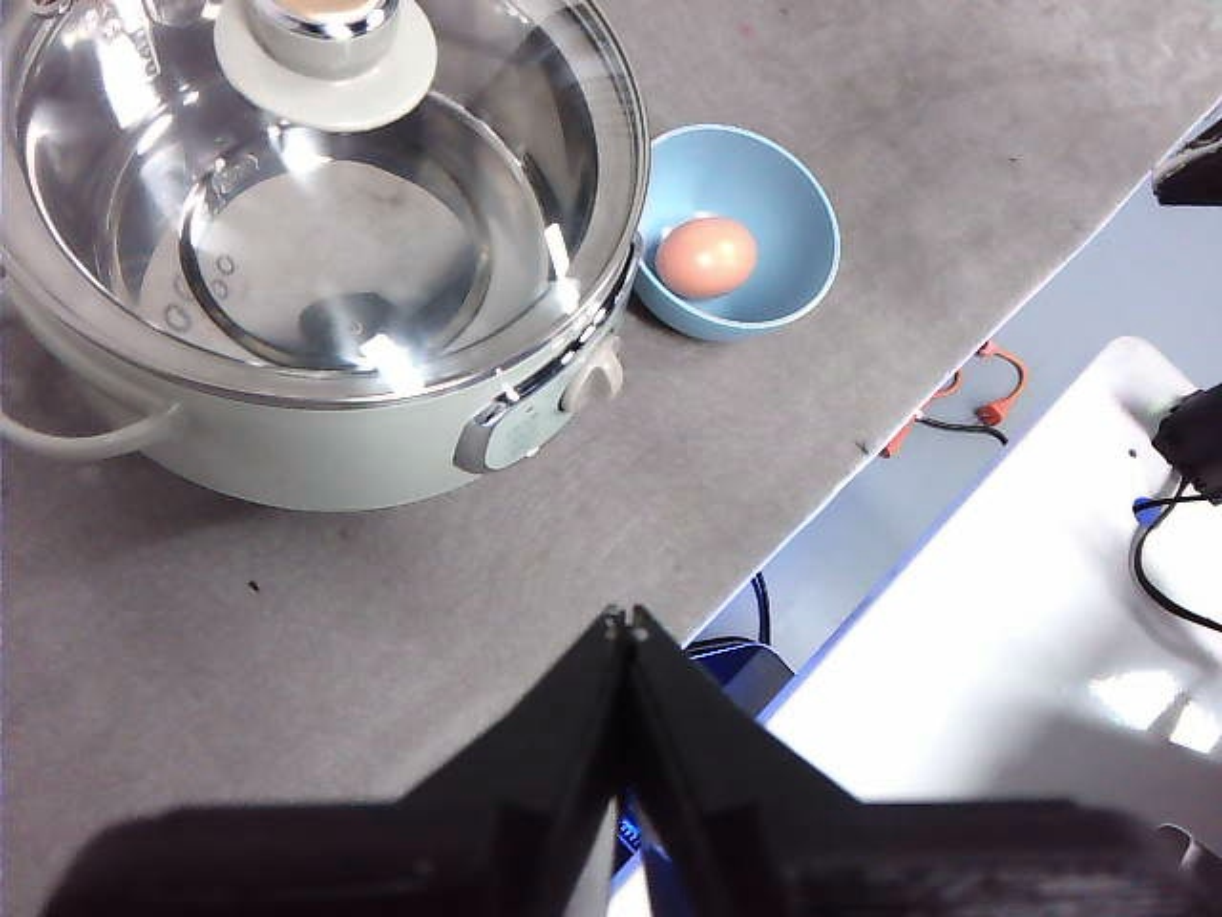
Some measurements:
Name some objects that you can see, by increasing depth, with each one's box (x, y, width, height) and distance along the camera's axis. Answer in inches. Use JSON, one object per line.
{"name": "electric cooking pot", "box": [0, 0, 649, 510], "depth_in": 16.2}
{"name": "brown egg", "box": [655, 216, 103, 84], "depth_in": 17.7}
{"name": "light blue bowl", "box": [634, 124, 206, 216], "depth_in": 18.6}

